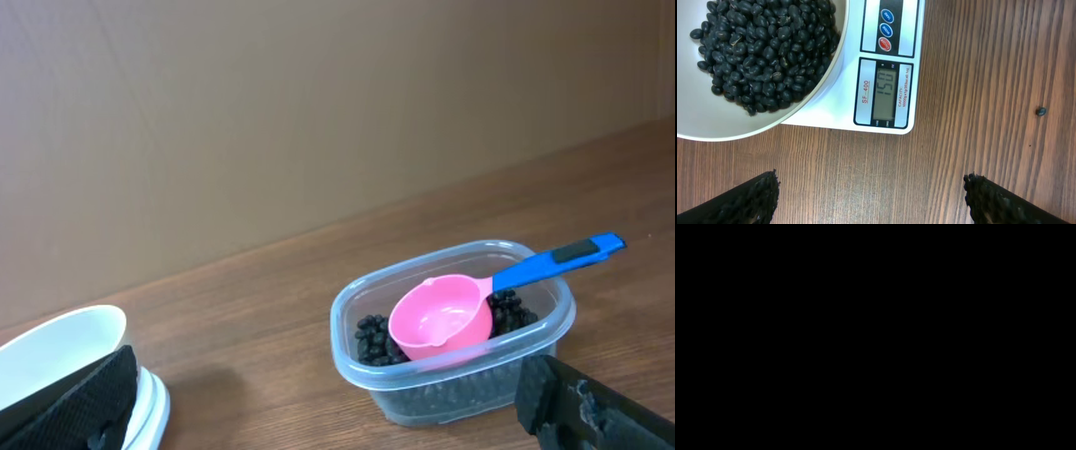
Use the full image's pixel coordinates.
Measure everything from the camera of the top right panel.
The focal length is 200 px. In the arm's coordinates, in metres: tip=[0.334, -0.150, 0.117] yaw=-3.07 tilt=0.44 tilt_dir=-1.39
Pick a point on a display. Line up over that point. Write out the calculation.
Display: at (885, 87)
Where the gripper would land: (882, 142)
Offset right in the picture ≈ 0.002 m
Offset up in the picture ≈ 0.058 m
Picture right, in the arm's axes = (cos(yaw), sin(yaw)) = (cos(-3.07), sin(-3.07)) = (-0.997, -0.072)
Picture up, in the arm's axes = (-sin(yaw), cos(yaw)) = (0.072, -0.997)
Move = offset right * picture right + offset up * picture up = 0.002 * (-0.997, -0.072) + 0.058 * (0.072, -0.997) = (0.002, -0.058) m
Target = tip + move = (0.334, -0.150) + (0.002, -0.058) = (0.336, -0.208) m
Distance to move = sqrt(0.002^2 + (-0.058)^2) = 0.058 m
Lined up to begin with (within 0.02 m)? 0.058 >= 0.02, so no
